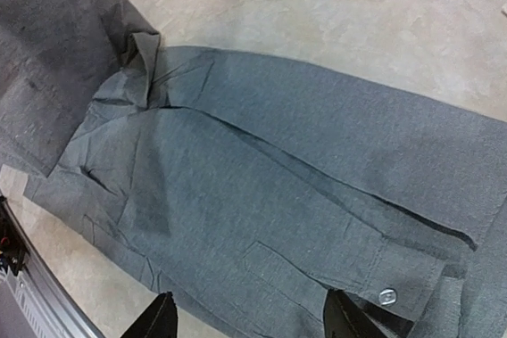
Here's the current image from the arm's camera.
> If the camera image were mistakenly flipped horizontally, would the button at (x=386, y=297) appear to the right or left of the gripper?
left
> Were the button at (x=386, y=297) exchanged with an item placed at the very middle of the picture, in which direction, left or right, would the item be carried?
right
